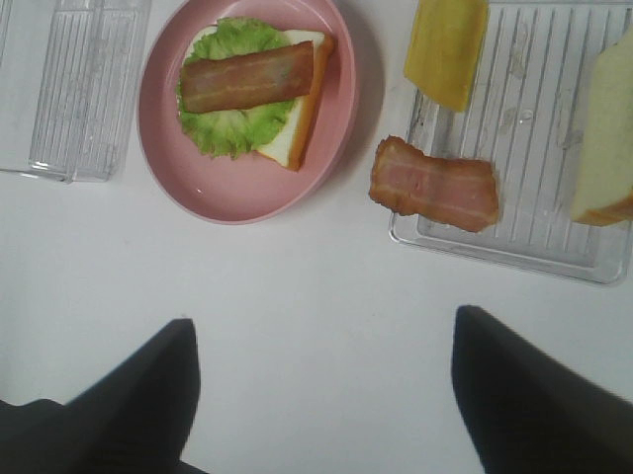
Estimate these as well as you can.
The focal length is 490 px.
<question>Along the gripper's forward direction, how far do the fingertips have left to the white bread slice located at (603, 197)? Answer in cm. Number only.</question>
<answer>13.6</answer>
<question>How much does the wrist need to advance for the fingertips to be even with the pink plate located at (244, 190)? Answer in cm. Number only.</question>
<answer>29.5</answer>
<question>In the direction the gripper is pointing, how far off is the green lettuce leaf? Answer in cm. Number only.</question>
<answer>30.2</answer>
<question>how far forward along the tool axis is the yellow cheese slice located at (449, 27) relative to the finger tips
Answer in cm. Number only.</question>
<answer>24.2</answer>
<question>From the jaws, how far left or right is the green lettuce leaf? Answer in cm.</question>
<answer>7.0 to the left</answer>
